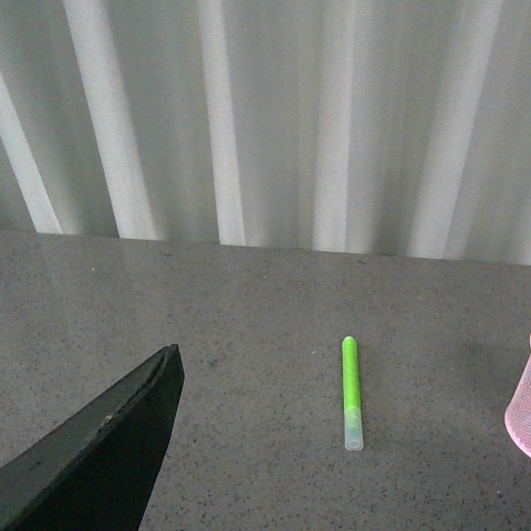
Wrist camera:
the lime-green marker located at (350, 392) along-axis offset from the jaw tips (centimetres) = 22.9
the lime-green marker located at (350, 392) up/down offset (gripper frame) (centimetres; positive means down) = +23.9
